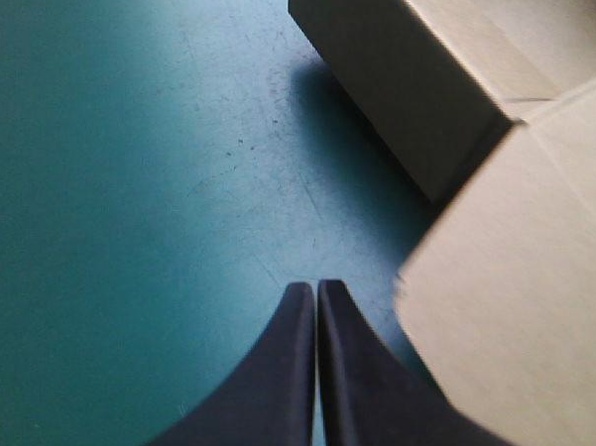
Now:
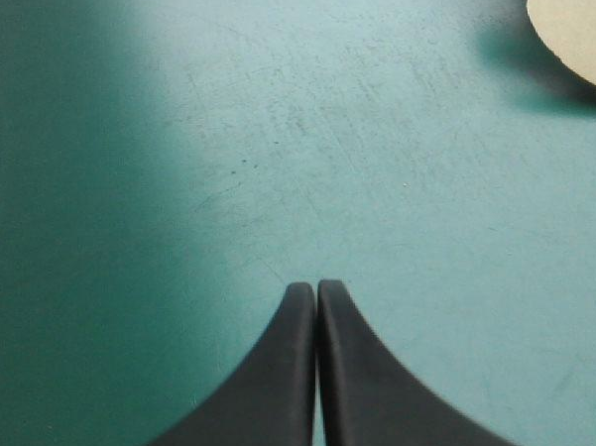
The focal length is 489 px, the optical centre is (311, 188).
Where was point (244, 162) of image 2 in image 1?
[240, 142]
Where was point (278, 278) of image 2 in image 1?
[271, 277]
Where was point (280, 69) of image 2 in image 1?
[282, 32]
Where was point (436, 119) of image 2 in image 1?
hidden
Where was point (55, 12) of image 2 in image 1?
out of view
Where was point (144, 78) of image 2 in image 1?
[133, 34]
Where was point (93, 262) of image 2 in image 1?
[80, 249]
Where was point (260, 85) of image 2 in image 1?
[260, 51]
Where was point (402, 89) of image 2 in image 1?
hidden
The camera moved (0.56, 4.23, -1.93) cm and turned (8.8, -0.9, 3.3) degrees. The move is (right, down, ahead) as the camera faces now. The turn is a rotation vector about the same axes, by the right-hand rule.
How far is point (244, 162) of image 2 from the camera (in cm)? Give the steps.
Same point in image 1: (240, 142)
Lens distortion: small
Corrected for the turn = (240, 142) rotated by (-8.8, 0.9, -3.3) degrees = (248, 221)
Shift in y = 221 - 162 = 59 px
Pixels from centre = 221 - 188 = 33 px
Depth = (focal length * move down - pixels from centre * move ahead) / shift = (489 * 4.23 - 33 * (-1.93)) / 59 = (2068.47 - (-63.69)) / 59 = 2132.16 / 59 = 36.1 cm
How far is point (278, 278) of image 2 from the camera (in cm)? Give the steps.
Same point in image 1: (271, 277)
Lens distortion: small
Corrected for the turn = (271, 277) rotated by (-8.8, 0.9, -3.3) degrees = (285, 359)
Shift in y = 359 - 278 = 81 px
Pixels from centre = 359 - 188 = 171 px
Depth = (focal length * move down - pixels from centre * move ahead) / shift = (489 * 4.23 - 171 * (-1.93)) / 81 = (2068.47 - (-330.03)) / 81 = 2398.5 / 81 = 29.6 cm
